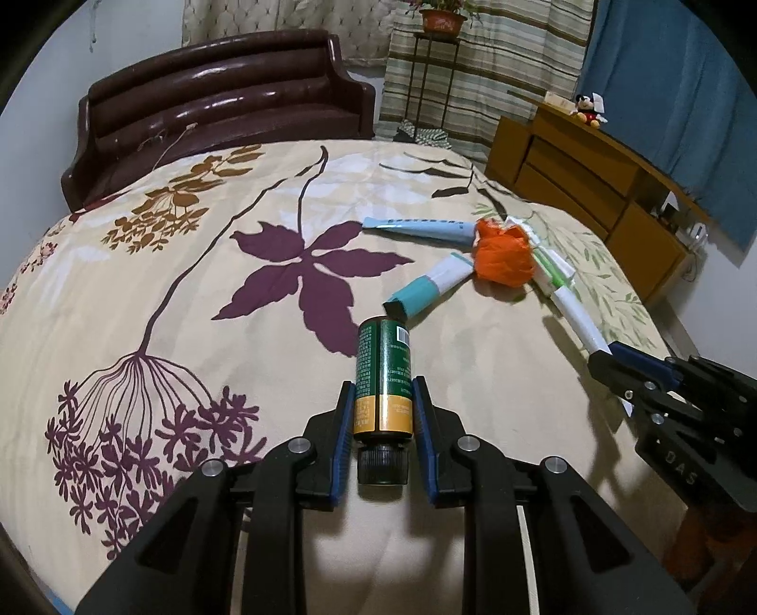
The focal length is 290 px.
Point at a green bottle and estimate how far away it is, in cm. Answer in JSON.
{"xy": [383, 379], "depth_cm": 10.9}
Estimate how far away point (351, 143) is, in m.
0.40
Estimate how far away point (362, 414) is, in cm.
10.4
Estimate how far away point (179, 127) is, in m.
1.15
